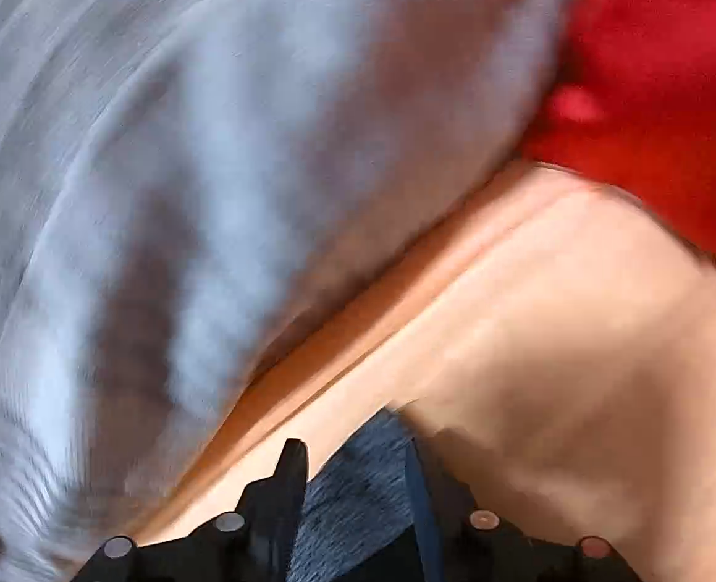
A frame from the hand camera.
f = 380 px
Estimate depth: the spot at pixel (x=176, y=316). Round it.

It's roughly 0.11m from the lens.

Tell me the distance from the viewpoint to the spot at pixel (x=438, y=349). Round it.

Around 0.14m.

Find the depth of the spot at pixel (x=54, y=432). Round it.

It's about 0.10m away.

Need depth of the spot at pixel (x=122, y=241) from the camera. Round it.

Roughly 0.09m from the viewpoint.

Report the depth value at the spot at pixel (x=623, y=327). Round it.

0.12m from the camera.

the depth at the spot at pixel (x=535, y=478)? Round it.

I'd estimate 0.11m.

Estimate the camera's range to the spot at pixel (x=75, y=392). Round it.

Depth: 0.10m.

